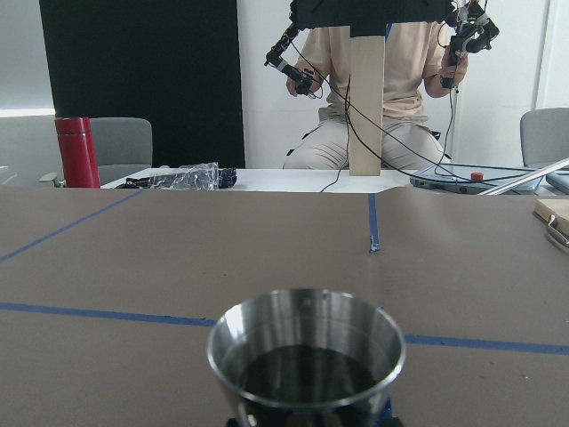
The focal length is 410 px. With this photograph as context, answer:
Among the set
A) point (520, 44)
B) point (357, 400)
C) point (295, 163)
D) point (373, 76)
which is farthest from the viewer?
point (520, 44)

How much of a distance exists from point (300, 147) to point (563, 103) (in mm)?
1707

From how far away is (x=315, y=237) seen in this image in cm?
49.0

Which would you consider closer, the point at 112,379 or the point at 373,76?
the point at 112,379

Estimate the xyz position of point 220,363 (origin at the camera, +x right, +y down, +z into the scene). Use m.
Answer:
(-0.021, 0.048, 0.134)

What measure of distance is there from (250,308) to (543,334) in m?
0.25

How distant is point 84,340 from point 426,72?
64.17 inches

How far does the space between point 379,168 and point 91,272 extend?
3.225 ft

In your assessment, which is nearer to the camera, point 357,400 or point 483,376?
point 357,400

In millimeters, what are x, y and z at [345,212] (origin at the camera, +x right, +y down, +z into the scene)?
(85, -5, 580)

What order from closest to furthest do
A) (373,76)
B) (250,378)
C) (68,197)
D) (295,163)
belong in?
(250,378) < (68,197) < (373,76) < (295,163)

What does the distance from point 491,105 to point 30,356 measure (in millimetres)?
2563

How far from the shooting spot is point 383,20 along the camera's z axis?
44.31 inches

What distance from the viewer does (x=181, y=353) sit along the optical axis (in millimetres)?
286

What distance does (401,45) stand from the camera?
1564 millimetres

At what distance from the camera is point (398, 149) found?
5.004 ft

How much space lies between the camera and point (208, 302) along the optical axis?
1.159ft

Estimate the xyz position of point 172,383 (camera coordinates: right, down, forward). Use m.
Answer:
(-0.070, 0.105, 0.257)

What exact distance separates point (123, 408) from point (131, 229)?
334 mm

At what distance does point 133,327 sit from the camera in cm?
31.9

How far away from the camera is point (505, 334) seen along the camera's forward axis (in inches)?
11.58

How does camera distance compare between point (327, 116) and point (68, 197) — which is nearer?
point (68, 197)

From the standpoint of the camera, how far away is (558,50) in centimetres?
220.0
